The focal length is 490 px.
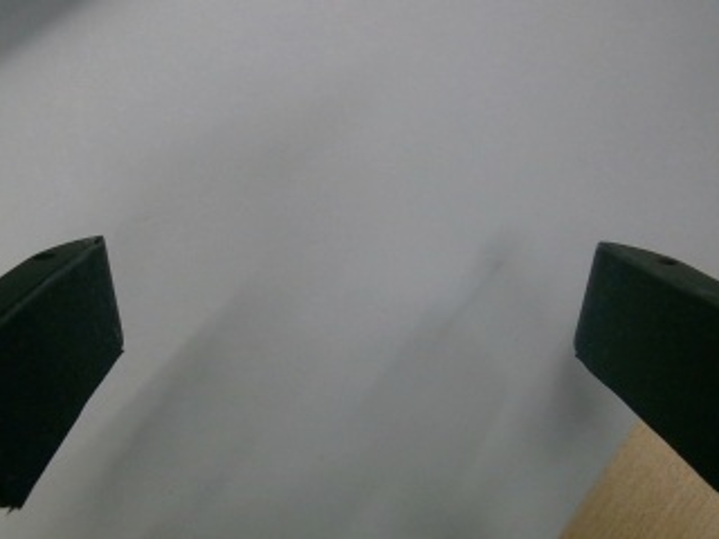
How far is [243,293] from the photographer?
4.90 inches

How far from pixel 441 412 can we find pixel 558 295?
0.140 feet

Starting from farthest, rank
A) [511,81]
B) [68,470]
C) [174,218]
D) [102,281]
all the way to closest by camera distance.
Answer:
[511,81] → [174,218] → [68,470] → [102,281]

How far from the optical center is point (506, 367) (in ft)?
0.393

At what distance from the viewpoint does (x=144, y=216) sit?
0.132m

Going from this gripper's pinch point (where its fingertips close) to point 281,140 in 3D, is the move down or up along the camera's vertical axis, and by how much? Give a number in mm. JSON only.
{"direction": "up", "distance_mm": 40}

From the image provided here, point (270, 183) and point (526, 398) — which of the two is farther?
point (270, 183)

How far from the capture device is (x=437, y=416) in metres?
0.115

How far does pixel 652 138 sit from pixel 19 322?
16.2 cm

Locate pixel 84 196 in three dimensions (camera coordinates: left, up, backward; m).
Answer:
(0.080, 0.021, -0.134)

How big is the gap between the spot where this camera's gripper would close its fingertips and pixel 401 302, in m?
0.018

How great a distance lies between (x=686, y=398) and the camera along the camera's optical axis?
2.99 inches

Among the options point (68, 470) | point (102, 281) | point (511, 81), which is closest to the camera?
point (102, 281)

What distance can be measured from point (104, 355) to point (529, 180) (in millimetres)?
116

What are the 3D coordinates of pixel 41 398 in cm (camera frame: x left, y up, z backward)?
(4.5, -1.8, -6.5)

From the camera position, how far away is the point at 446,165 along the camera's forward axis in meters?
0.142

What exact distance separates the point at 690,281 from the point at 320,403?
7.6 centimetres

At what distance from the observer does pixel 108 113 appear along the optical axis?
0.146 metres

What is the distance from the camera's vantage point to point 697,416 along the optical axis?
0.074 m

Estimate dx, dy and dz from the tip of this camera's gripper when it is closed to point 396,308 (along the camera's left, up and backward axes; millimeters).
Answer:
(-10, -8, -13)

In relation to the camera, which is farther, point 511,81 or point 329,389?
point 511,81

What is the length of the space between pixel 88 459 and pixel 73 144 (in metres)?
0.092

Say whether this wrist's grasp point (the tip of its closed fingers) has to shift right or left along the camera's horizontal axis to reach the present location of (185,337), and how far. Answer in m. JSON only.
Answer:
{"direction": "left", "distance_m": 0.043}

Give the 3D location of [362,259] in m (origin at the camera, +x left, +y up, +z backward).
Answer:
(-0.001, 0.003, -0.130)

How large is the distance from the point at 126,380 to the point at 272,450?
0.040 m

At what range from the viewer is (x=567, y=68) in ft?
0.514

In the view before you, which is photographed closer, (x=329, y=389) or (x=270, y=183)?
(x=329, y=389)
